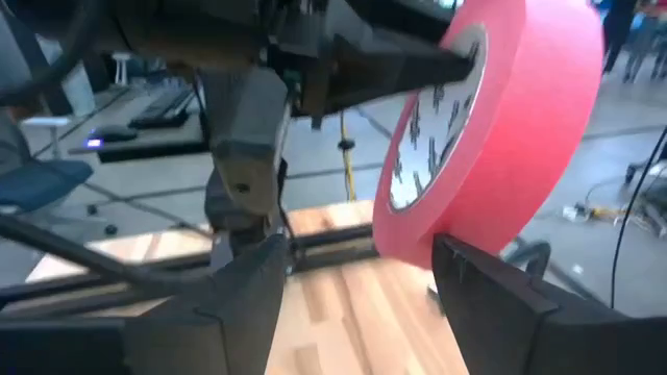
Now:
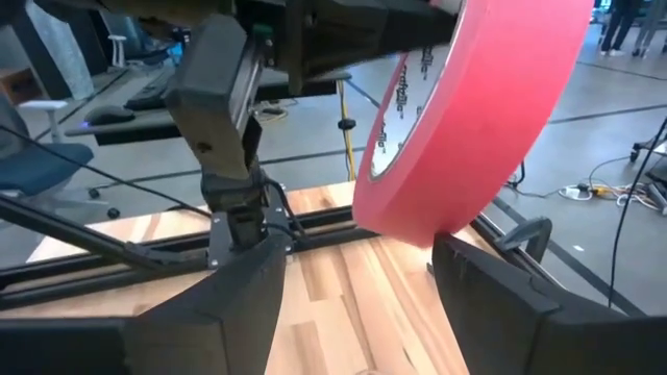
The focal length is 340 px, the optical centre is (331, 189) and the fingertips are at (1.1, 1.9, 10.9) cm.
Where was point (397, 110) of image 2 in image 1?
[411, 142]
